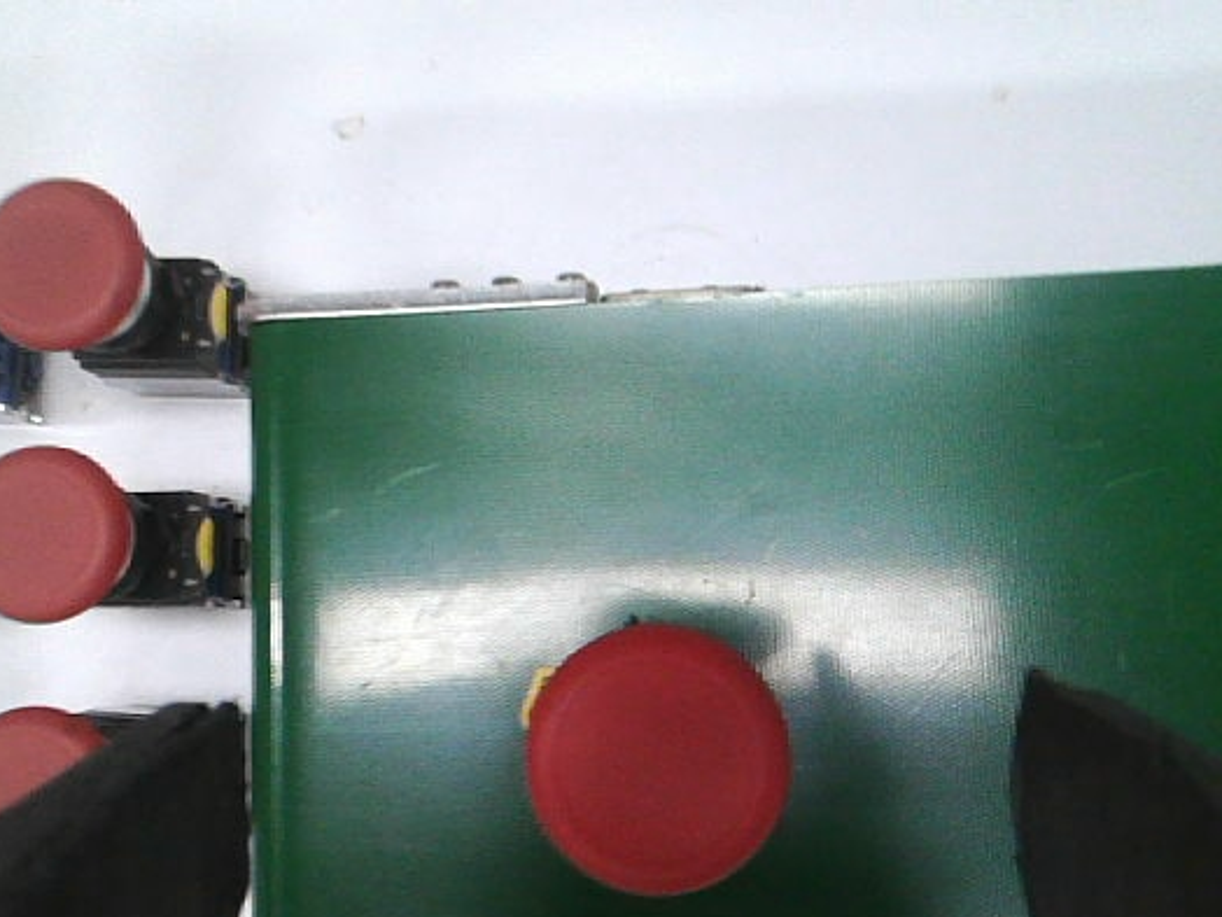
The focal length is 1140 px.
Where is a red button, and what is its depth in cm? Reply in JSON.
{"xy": [658, 740], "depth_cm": 17.1}
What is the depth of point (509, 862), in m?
0.231
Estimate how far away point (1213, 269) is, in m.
0.233
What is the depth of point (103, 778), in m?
0.083
